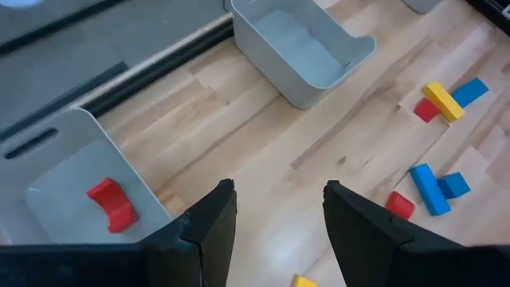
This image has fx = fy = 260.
Looking at this frame, should the TCP go left to align with the red block @ <110, 204>? (yes/no) Yes
Is the red block @ <110, 204> still farther away than 10 centimetres along the line the tool tip is pointing? (yes/no) Yes
Measure how far the red block @ <110, 204> sits above or below the gripper's centerline in the wrist view. Down: 12.1 centimetres
